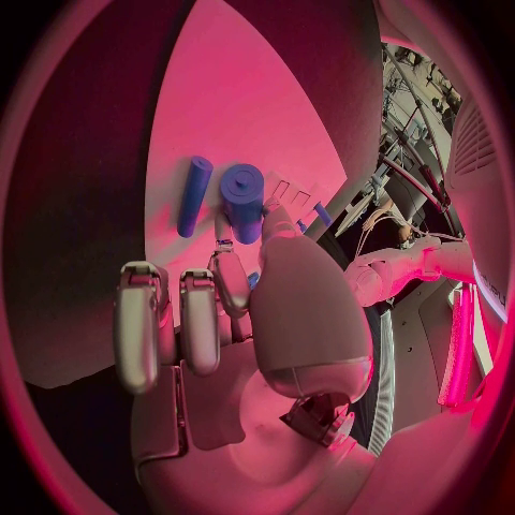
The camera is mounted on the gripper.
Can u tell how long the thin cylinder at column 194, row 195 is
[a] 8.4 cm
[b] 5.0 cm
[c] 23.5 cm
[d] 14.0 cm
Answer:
[b] 5.0 cm
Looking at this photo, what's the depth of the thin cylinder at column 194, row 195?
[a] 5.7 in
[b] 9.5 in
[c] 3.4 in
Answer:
[c] 3.4 in
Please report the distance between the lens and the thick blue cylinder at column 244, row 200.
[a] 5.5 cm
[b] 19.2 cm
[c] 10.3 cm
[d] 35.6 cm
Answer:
[c] 10.3 cm
